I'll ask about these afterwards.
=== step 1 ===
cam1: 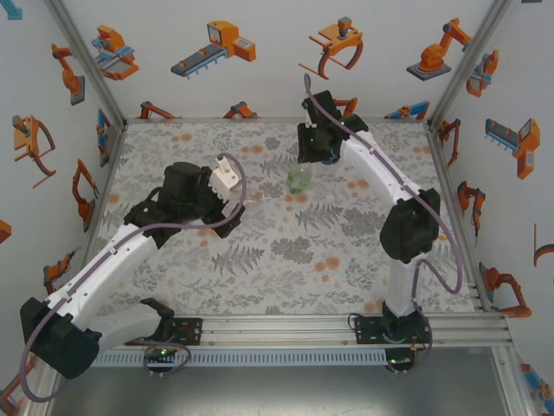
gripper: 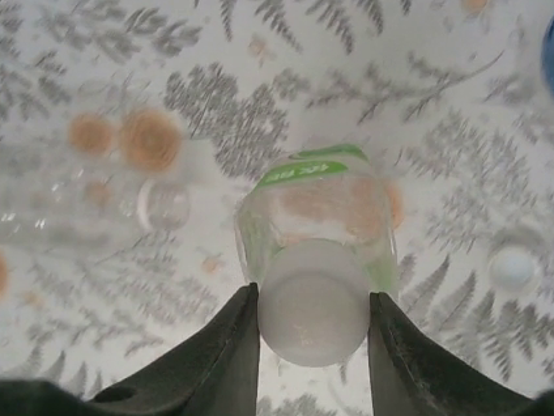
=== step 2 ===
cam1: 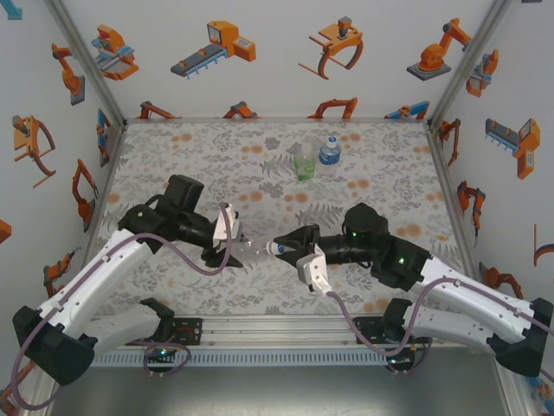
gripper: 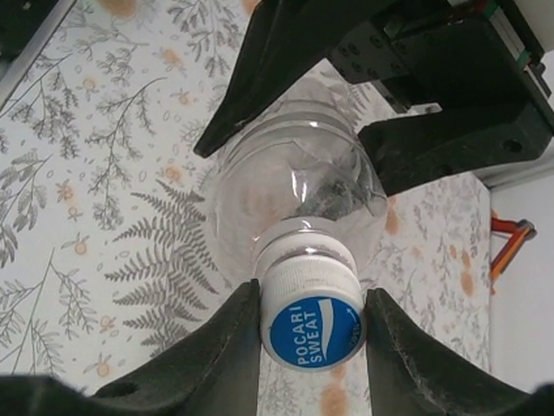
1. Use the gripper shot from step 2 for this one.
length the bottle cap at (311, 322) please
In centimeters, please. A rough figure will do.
5 centimetres, roughly.
